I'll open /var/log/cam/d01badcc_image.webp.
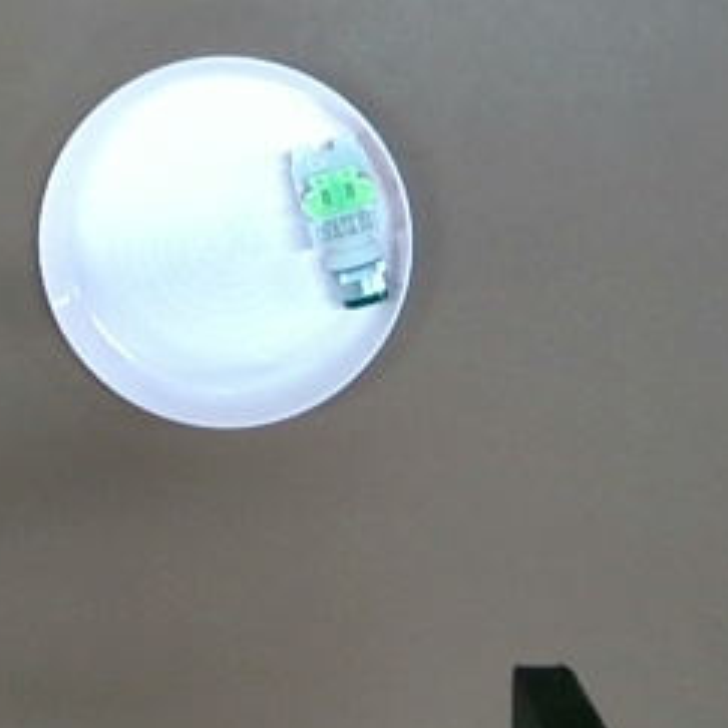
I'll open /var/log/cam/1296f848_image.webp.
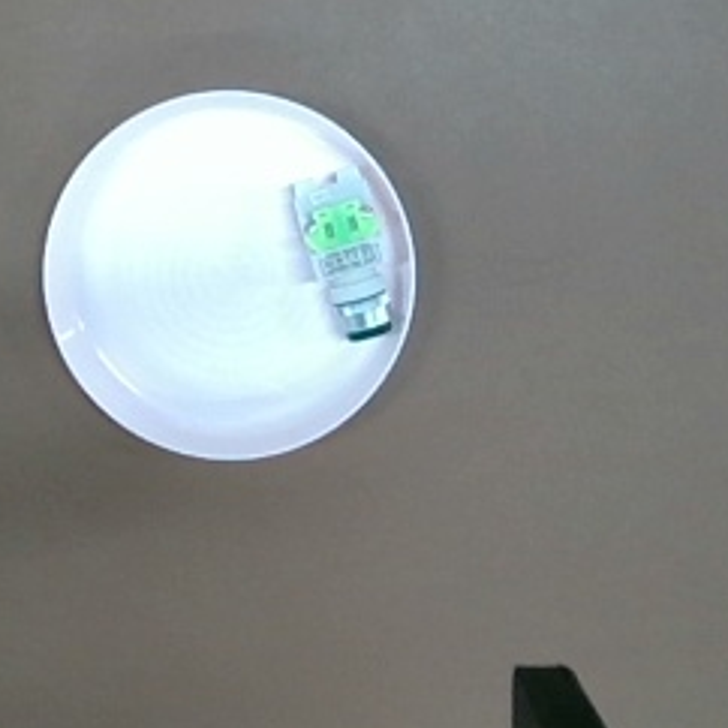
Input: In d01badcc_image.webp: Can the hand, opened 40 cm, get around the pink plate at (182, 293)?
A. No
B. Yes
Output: B
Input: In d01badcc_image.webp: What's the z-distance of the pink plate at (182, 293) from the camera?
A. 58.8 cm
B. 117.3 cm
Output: A
